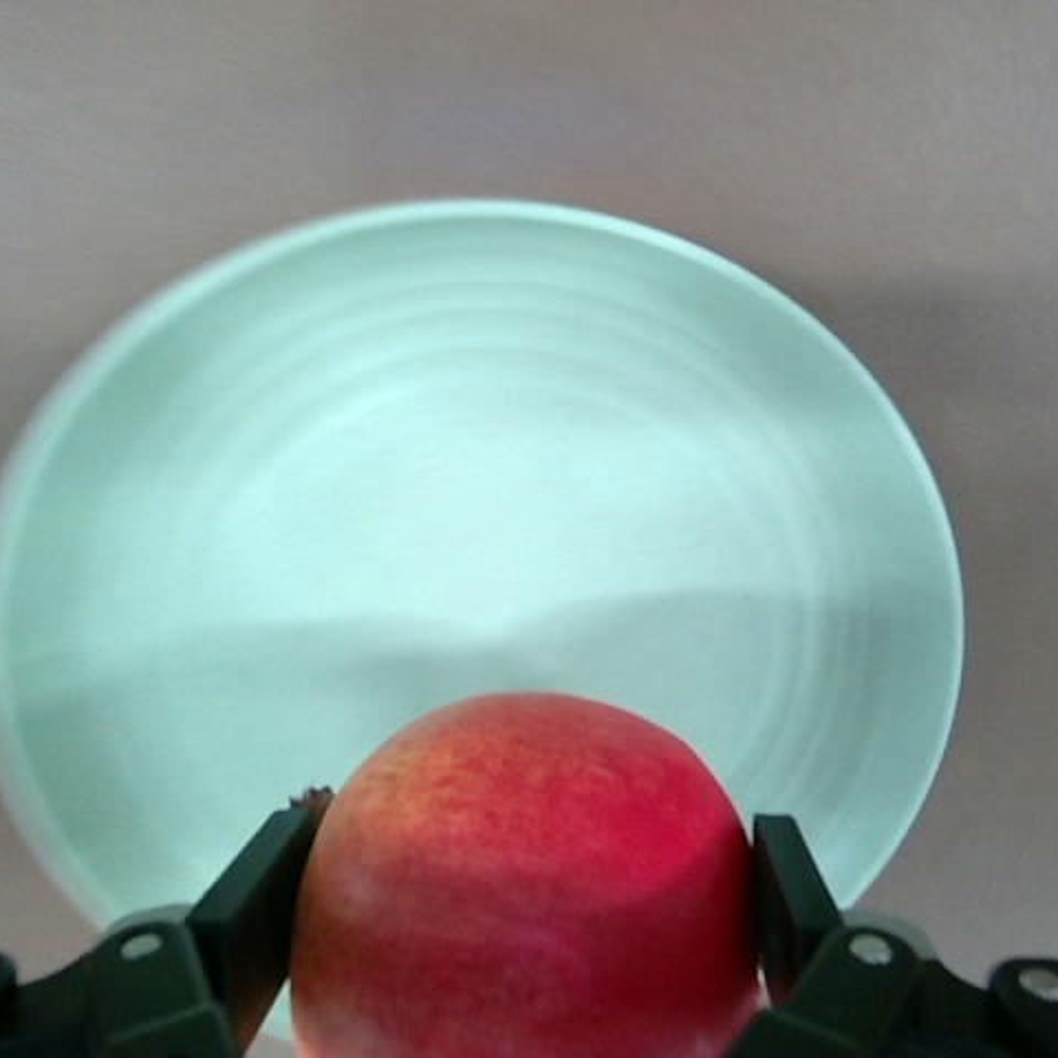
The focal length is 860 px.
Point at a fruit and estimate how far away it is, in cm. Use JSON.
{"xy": [530, 876], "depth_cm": 12.0}
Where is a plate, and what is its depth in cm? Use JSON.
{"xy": [417, 457], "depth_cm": 19.8}
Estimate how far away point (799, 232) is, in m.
0.197
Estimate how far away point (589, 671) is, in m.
0.220
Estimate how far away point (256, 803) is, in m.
0.221
